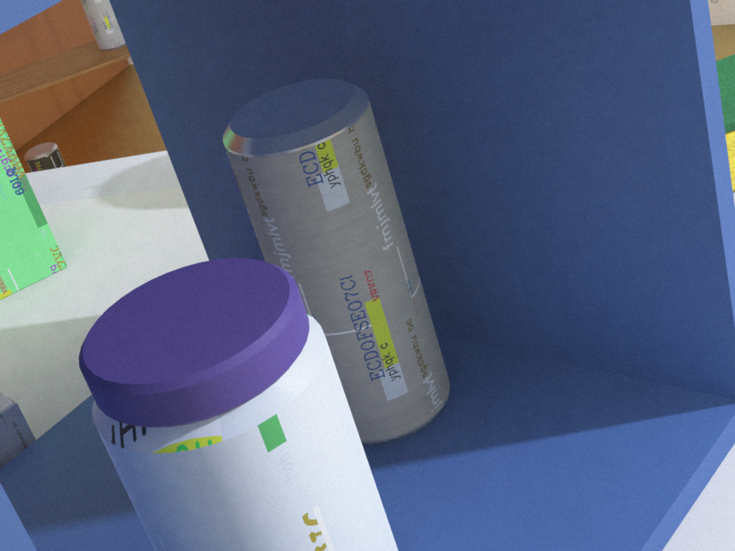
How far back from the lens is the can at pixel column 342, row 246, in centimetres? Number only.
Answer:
42.9
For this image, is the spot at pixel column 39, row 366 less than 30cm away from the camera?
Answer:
No
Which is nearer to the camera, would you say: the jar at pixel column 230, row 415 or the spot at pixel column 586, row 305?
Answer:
jar at pixel column 230, row 415
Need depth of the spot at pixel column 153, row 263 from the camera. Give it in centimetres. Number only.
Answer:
68.5
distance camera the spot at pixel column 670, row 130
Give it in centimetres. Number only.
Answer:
39.8
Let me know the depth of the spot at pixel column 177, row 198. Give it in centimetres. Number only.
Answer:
75.1
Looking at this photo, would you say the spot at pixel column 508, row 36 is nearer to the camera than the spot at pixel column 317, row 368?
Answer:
No
